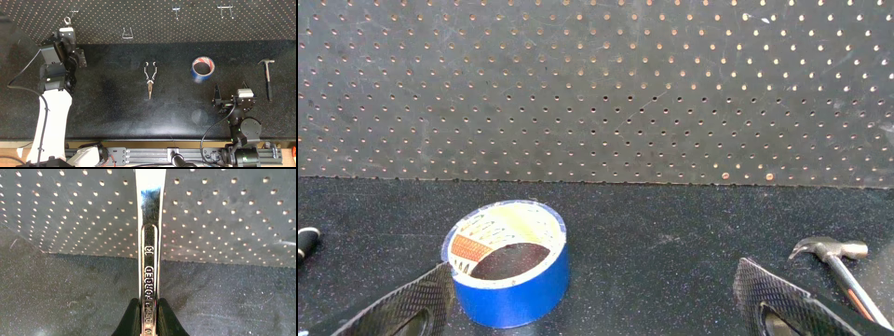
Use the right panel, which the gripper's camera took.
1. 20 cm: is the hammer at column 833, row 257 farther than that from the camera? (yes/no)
Yes.
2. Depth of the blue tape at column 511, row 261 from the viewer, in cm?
Around 27.3 cm.
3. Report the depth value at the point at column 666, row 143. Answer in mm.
Around 342 mm.
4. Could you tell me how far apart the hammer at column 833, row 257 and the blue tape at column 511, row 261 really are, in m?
Around 0.276 m.
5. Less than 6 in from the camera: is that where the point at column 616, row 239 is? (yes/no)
No.
